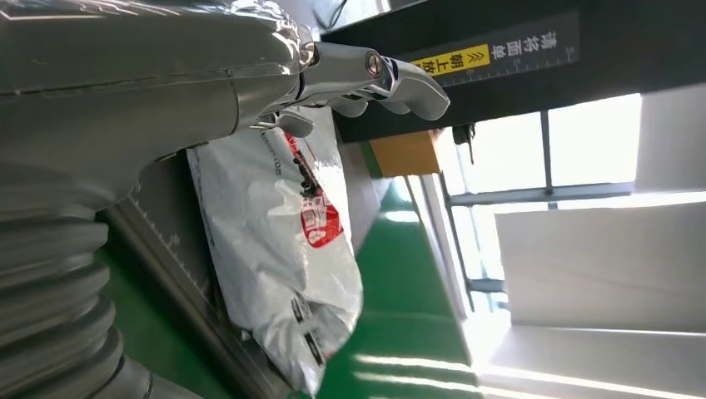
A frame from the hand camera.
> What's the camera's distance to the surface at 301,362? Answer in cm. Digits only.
28
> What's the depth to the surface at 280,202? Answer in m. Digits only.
0.25
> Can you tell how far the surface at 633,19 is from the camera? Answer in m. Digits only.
0.31
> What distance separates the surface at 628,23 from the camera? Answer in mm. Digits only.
314
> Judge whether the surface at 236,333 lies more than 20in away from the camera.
nope
